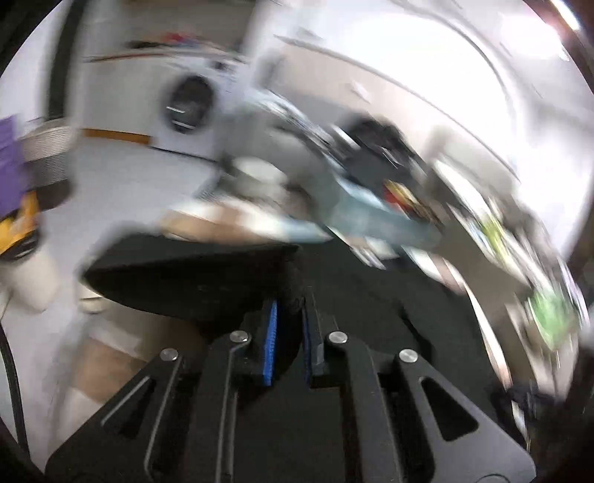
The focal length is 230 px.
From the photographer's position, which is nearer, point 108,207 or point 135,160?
point 108,207

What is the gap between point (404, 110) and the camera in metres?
2.062

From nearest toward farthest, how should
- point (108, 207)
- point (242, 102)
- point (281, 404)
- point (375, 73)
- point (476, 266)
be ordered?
1. point (281, 404)
2. point (476, 266)
3. point (108, 207)
4. point (242, 102)
5. point (375, 73)

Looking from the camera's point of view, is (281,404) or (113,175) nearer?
(281,404)

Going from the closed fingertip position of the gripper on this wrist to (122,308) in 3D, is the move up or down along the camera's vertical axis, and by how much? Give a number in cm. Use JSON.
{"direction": "down", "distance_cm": 5.2}

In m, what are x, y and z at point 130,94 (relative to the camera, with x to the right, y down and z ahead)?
(-1.652, -1.457, 1.604)

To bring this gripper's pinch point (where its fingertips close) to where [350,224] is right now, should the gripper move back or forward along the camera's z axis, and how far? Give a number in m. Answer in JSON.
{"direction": "forward", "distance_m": 0.916}

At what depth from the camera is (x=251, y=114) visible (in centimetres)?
150.3

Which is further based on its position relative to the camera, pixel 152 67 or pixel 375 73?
pixel 375 73

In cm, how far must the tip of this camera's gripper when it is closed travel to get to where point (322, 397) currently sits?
9.6

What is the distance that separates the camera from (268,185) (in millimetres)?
1428

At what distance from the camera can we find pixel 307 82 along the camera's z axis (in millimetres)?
1934

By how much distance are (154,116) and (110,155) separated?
1.872 feet

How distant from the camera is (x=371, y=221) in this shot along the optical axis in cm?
103.2

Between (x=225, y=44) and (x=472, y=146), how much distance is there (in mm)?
3198

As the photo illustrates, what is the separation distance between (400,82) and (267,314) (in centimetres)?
278.9

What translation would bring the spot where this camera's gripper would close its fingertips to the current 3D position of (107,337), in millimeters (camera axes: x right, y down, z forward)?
(-200, 77, 42)

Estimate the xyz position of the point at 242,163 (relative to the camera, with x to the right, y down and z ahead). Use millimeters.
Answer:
(-339, -508, 1548)

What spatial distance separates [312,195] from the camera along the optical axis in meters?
1.468

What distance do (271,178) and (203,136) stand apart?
2.862 ft

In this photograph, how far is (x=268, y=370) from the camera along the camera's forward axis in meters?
0.065

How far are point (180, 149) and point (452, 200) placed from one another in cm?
277.3

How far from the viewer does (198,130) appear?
178.0 cm

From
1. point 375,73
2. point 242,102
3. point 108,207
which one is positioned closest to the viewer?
point 108,207

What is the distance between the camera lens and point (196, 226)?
372 millimetres

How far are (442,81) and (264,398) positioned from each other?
315.4cm

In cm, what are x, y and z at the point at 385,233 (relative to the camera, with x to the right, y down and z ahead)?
(46.5, -0.8, 105.2)
